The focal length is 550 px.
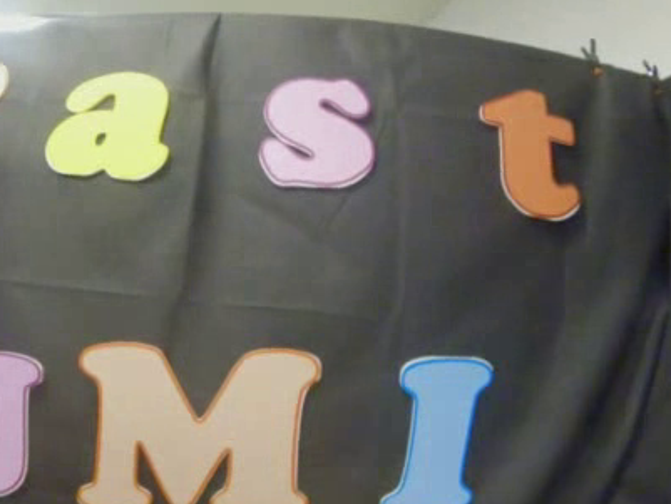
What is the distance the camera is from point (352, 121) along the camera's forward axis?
1004mm

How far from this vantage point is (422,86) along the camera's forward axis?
1.06 metres

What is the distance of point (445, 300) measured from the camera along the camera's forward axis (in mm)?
908

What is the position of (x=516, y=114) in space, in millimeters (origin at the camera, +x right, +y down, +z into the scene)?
(396, -329, 1070)

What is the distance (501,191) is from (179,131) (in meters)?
0.61

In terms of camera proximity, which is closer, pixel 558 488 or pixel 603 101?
pixel 558 488

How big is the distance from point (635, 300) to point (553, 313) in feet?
0.65

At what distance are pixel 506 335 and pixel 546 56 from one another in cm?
77.3

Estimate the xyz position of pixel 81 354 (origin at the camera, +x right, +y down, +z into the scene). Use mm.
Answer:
(-406, 185, 777)

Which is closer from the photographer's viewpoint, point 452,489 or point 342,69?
point 452,489

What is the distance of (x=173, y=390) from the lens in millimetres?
786

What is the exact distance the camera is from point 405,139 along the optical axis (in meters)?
1.00

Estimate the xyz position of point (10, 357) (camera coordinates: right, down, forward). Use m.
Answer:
(-0.526, 0.192, 0.744)

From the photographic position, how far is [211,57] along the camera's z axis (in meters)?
1.00

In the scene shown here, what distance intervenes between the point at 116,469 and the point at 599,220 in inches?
41.35

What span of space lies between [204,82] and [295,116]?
0.19 m

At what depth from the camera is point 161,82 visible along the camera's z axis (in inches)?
38.11

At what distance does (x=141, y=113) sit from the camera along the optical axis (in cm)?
93.9

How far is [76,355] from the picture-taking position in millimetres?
774

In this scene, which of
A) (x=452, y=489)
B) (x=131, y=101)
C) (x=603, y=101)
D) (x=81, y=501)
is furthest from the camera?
(x=603, y=101)

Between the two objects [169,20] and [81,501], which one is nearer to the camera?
[81,501]

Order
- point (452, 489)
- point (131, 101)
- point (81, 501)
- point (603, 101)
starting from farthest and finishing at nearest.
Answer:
point (603, 101)
point (131, 101)
point (452, 489)
point (81, 501)

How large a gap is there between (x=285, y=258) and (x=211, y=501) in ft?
1.53
